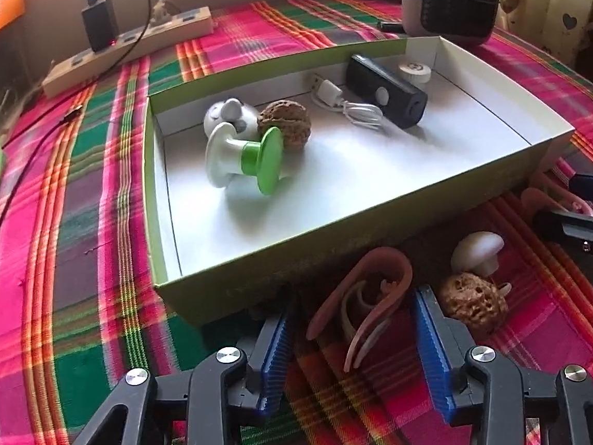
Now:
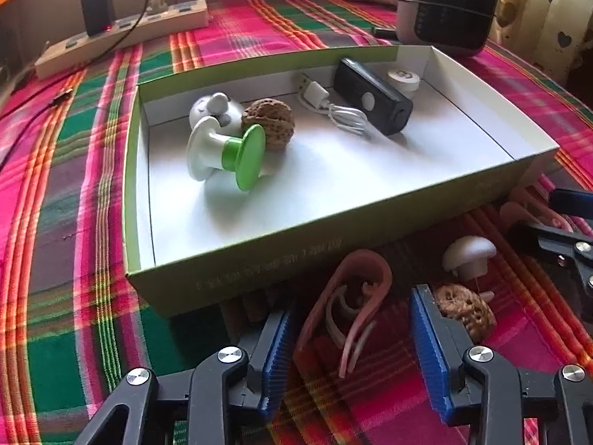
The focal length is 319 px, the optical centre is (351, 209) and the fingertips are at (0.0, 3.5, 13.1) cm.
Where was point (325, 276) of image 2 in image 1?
[341, 275]
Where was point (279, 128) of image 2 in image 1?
[297, 129]
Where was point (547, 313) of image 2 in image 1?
[574, 297]
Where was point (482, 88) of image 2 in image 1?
[494, 75]
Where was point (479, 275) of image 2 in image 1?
[493, 270]
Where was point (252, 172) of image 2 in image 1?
[272, 174]
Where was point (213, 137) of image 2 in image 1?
[231, 142]
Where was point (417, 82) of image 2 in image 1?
[428, 73]
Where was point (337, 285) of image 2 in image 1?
[352, 284]
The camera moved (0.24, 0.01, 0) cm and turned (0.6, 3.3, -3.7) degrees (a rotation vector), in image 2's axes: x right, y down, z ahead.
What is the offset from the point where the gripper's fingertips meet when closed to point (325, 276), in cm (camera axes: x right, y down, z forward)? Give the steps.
In image 1: (341, 275)
Lens distortion: small
Without the rotation = (341, 275) rotated by (-0.6, -3.3, 3.7) degrees = (318, 277)
Shift in x = 318 - 325 = -7 px, too small to triangulate
Depth by eye ≈ 13.5 cm
Right of the camera = (x - centre x) · depth / focal length = (325 - 351) · 13.5 / 319 = -1.1 cm
Down from the camera = (y - centre y) · depth / focal length = (276 - 209) · 13.5 / 319 = 2.8 cm
Offset = (right, down, depth) - fingertips = (-1.1, 2.8, 13.5) - (0.0, 3.5, 13.1) = (-1.1, -0.7, 0.4) cm
Would the fingertips close on that exact spot? maybe
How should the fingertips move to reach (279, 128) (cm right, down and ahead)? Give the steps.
In image 1: (297, 129)
Lens distortion: small
Without the rotation = (297, 129) rotated by (-0.6, -3.3, 3.7) degrees = (283, 128)
Shift in x = 283 - 279 = 4 px, too small to triangulate
Depth by eye ≈ 16.7 cm
Right of the camera ≈ -3.9 cm
Down from the camera ≈ -4.4 cm
Offset = (right, down, depth) - fingertips = (-3.9, -4.4, 16.7) - (0.0, 3.5, 13.1) = (-3.9, -7.9, 3.6) cm
Would the fingertips close on that exact spot? no
